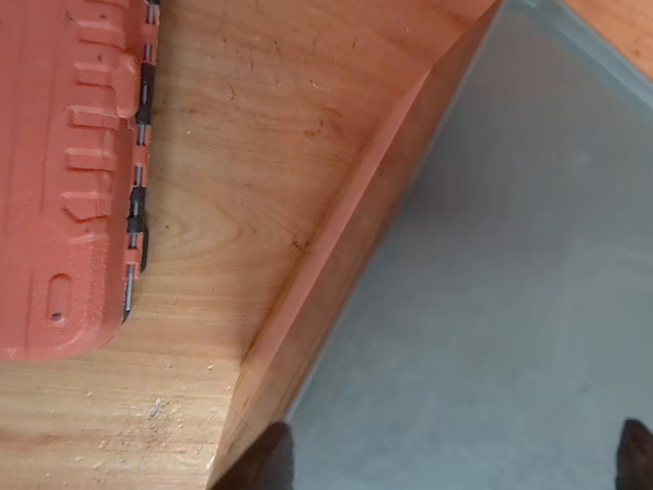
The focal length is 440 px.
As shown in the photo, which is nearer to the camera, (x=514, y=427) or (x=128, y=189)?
(x=514, y=427)

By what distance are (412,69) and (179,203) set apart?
18.8 cm

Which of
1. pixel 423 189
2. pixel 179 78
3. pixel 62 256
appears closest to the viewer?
pixel 423 189

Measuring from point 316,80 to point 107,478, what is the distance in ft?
0.881

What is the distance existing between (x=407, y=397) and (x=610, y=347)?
74mm

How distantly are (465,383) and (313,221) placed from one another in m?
0.215

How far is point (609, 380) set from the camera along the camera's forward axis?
0.455ft

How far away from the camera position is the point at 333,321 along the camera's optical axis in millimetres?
128

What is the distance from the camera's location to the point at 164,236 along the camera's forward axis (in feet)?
1.070

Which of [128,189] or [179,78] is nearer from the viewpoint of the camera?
[128,189]

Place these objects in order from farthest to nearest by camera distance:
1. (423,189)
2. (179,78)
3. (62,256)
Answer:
(179,78)
(62,256)
(423,189)

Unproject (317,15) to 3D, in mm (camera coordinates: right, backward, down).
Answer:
(-5, -328, -159)

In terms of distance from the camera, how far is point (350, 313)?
0.127 metres

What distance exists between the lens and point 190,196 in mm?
326

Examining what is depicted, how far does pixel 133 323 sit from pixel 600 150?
0.293 m

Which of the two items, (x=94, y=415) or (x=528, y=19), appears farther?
(x=94, y=415)

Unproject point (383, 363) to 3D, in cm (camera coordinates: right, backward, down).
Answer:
(1.7, -13.0, 3.1)

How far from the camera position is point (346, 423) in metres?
0.129

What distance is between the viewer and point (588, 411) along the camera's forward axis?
13.8cm

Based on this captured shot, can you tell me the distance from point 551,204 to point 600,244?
24mm

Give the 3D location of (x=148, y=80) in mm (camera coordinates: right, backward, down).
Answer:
(-99, -291, -92)

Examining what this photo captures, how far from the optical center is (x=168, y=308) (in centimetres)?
32.8

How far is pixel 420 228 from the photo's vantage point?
12.8 centimetres
